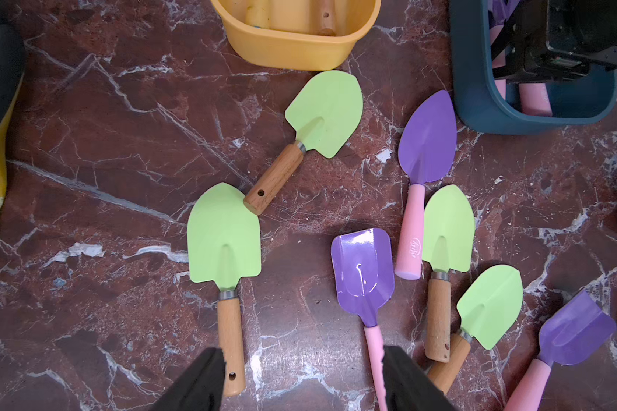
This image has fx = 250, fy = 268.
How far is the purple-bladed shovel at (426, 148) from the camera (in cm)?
28.5
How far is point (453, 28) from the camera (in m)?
0.304
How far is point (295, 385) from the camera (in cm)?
27.0
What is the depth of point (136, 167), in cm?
26.0
